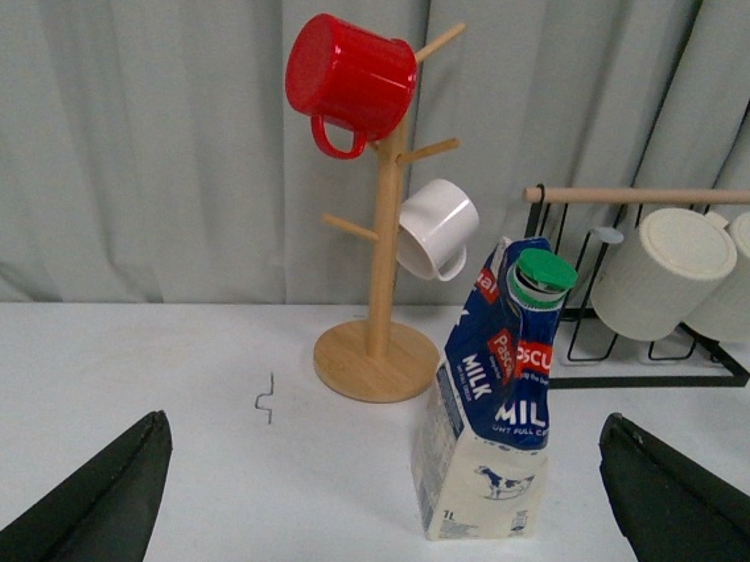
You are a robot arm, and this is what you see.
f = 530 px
[request] Answer false or true: in the wrist camera view, the gripper is to the right of the wooden mug tree.
[reply] false
[request] Would you need to subtract from the milk's x-coordinate to reach the centre's x?
[reply] yes
[request] To come at the wooden mug tree from its side facing away from the gripper, should you approach it from its left or right, in the camera's view?
[reply] right
[request] If every pixel's x is replaced by image width minus x, does the red mug near (351, 75) then sit to the left or right of the milk?
[reply] right
